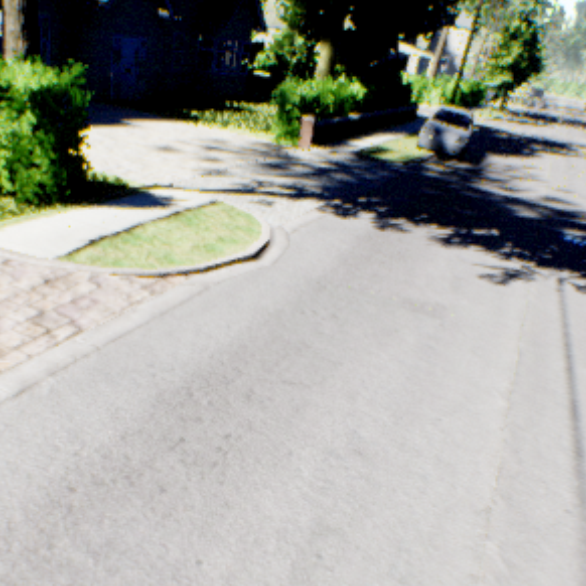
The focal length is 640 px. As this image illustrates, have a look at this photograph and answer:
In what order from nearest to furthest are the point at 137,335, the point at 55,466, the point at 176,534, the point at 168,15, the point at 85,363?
the point at 176,534 < the point at 55,466 < the point at 85,363 < the point at 137,335 < the point at 168,15

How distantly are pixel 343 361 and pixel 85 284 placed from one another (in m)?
3.58

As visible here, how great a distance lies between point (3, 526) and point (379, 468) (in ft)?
10.8

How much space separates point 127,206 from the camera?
12518 mm

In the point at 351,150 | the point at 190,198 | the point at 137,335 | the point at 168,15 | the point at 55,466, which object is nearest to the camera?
the point at 55,466

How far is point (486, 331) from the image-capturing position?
32.2 ft

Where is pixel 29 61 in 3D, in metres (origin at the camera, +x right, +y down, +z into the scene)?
(-4.35, -3.65, 11.26)

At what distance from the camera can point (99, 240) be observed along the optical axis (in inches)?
406

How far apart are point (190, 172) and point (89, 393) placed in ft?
37.9

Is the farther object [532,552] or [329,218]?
[329,218]

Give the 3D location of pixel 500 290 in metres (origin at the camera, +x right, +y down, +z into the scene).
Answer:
(3.58, 0.07, 11.84)

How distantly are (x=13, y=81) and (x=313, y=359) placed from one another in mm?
6881

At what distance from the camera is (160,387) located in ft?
21.2

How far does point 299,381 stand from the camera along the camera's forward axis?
7.17 meters

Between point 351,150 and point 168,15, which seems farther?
point 168,15

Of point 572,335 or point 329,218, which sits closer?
point 572,335

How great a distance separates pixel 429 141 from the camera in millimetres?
27204

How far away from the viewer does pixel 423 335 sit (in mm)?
9213

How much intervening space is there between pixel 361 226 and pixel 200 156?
6.68m

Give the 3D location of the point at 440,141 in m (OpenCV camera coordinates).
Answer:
(5.51, -5.46, 27.08)

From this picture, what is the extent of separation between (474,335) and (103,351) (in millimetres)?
5347

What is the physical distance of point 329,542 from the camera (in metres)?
4.70

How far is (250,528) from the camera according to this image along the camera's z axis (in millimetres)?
4675
